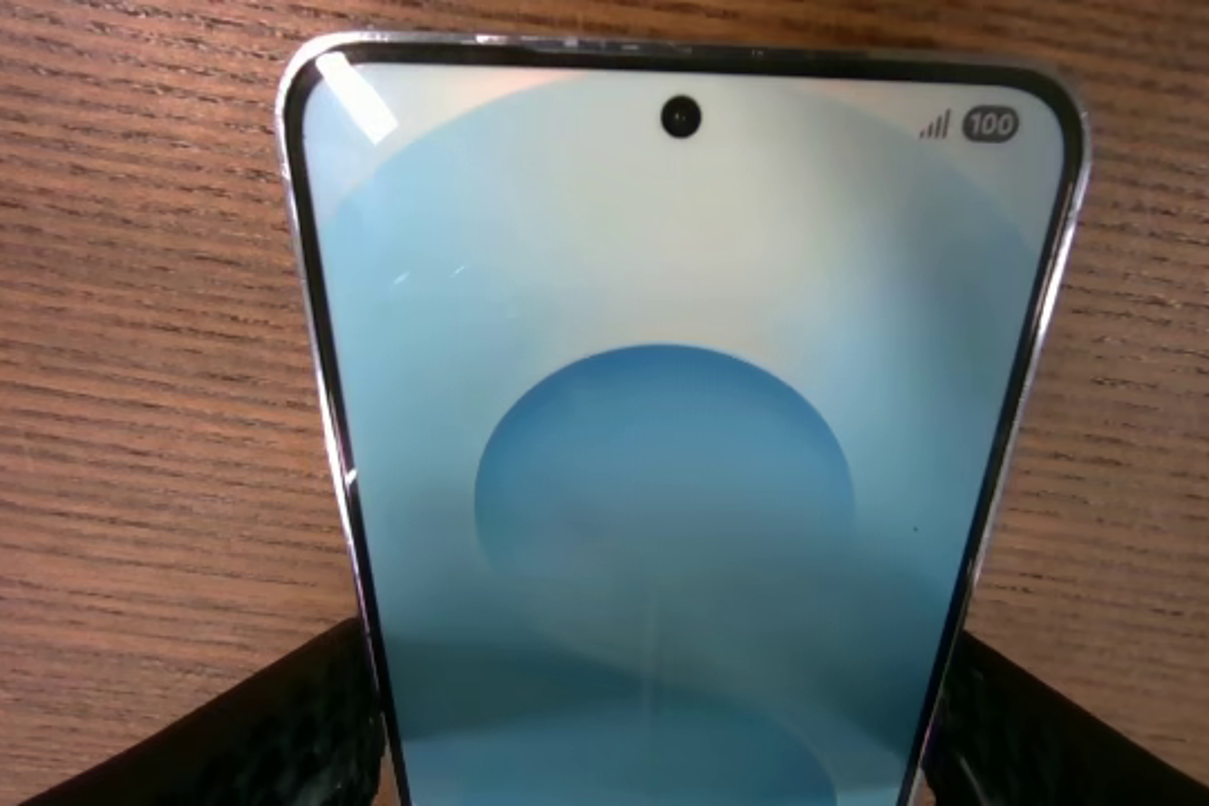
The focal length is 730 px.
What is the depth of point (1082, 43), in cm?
6.8
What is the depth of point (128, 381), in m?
0.08
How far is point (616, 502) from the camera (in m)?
0.07
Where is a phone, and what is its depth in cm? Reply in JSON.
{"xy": [683, 260], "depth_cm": 6.5}
